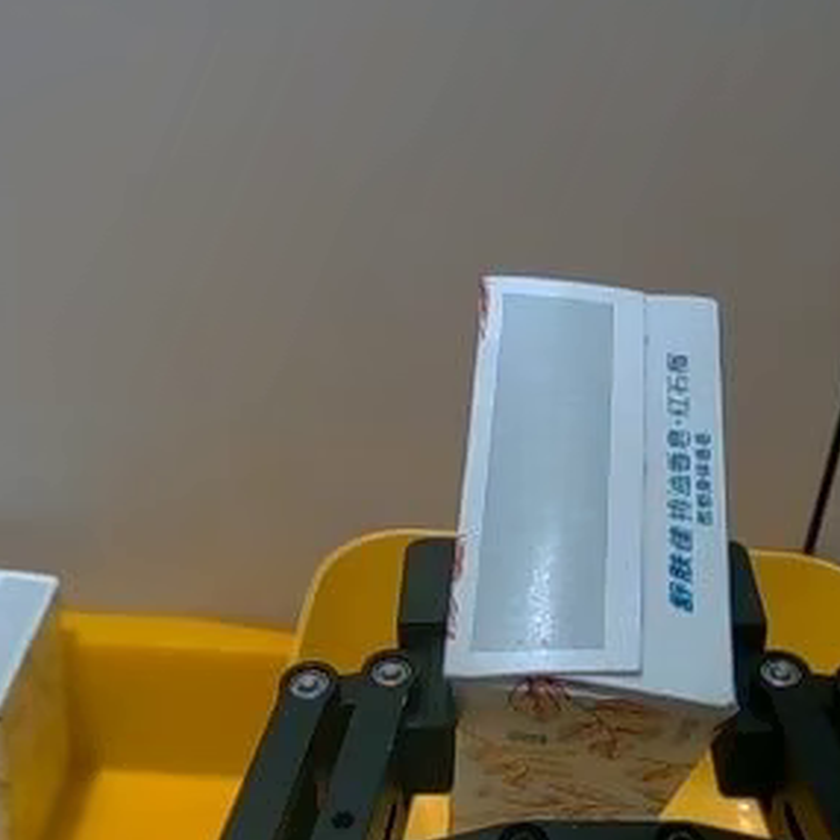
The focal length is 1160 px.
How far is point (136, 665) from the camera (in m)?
0.423
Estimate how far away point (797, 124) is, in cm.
34.0
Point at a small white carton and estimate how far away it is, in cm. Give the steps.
Position in the image: (591, 591)
Edges: (460, 554), (724, 544)
Size in the image = √((724 - 460)² + (554 - 544)²) = 264 px
Actual size ≈ 3.4 cm
Distance from the camera = focal length × actual size / size in the image = 1160 × 3.4 / 264 = 14.9 cm
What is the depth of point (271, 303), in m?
0.370
